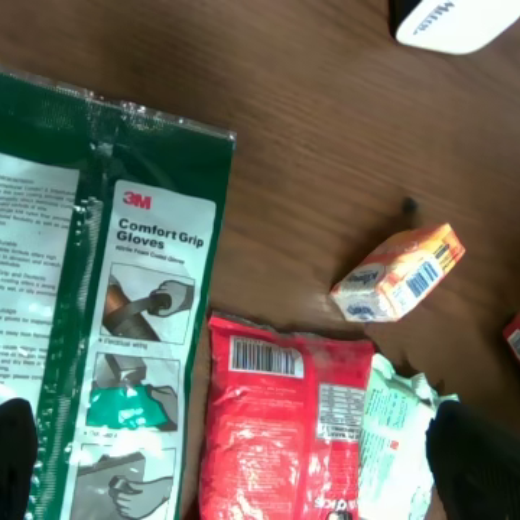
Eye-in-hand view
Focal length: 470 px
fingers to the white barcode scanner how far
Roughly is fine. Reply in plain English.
0.36m away.
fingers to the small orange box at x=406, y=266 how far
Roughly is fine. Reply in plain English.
0.22m away.
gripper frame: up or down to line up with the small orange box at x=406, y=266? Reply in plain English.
Move the gripper down.
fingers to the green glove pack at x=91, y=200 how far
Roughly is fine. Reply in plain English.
0.19m away.
